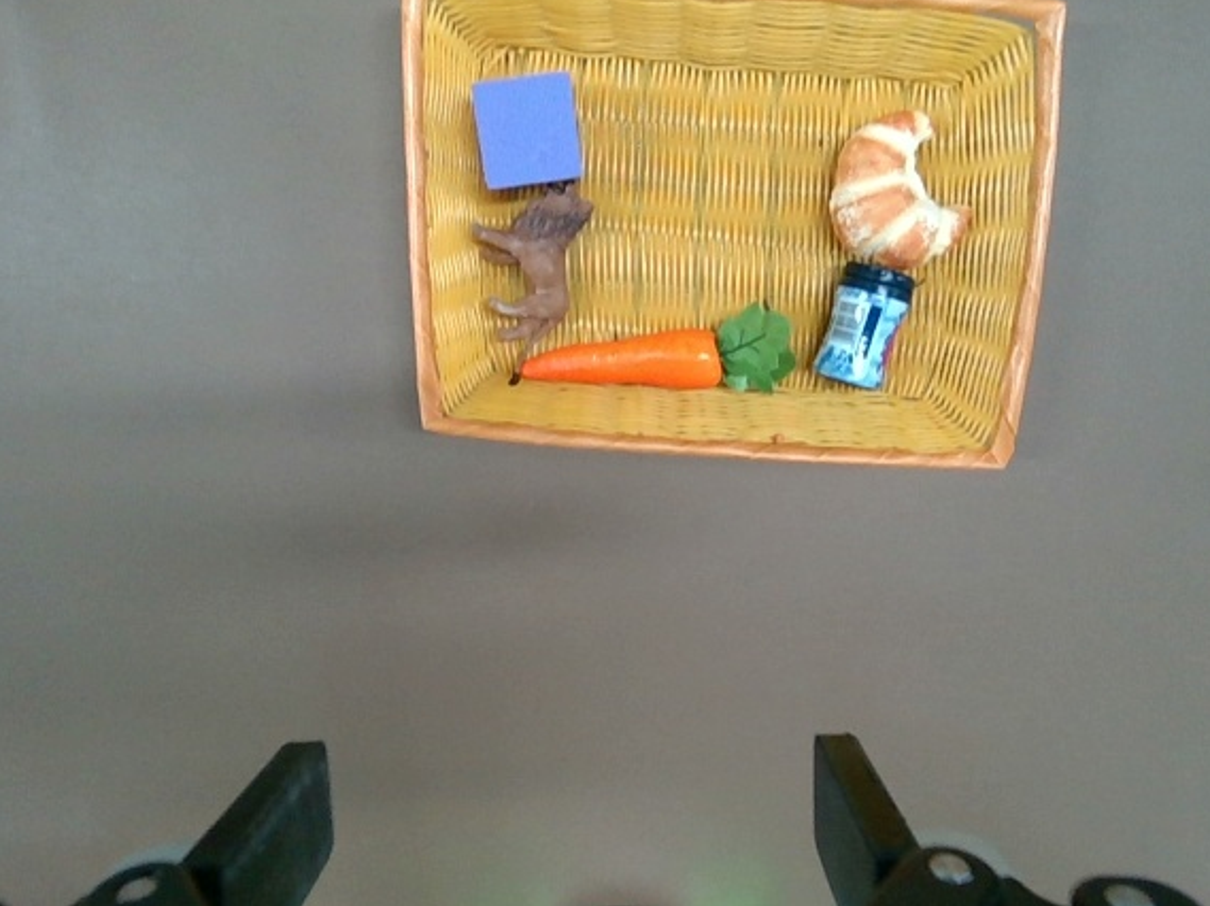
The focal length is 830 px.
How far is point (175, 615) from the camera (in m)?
0.632
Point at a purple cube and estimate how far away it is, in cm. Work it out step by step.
Location: (524, 115)
Edge pixels: (521, 78), (534, 183)
Span in the image = sqrt((534 - 521)**2 + (183 - 78)**2) = 106 px
Actual span ~ 6.1 cm
Distance = focal length * actual span / span in the image = 830 * 6.1 / 106 = 47.8 cm
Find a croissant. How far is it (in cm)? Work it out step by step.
Location: (887, 222)
Edge pixels: (861, 129), (923, 262)
Span in the image = sqrt((923 - 861)**2 + (262 - 129)**2) = 147 px
Actual span ~ 9.4 cm
Distance = focal length * actual span / span in the image = 830 * 9.4 / 147 = 53.1 cm
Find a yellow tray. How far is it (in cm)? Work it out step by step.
Location: (721, 86)
Edge pixels: (409, 198), (1044, 233)
Span in the image = sqrt((1044 - 409)**2 + (233 - 198)**2) = 636 px
Actual span ~ 39.4 cm
Distance = focal length * actual span / span in the image = 830 * 39.4 / 636 = 51.4 cm
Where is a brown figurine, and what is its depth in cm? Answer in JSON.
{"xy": [536, 243], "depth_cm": 54.3}
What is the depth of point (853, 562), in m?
0.617
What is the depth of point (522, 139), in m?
0.495
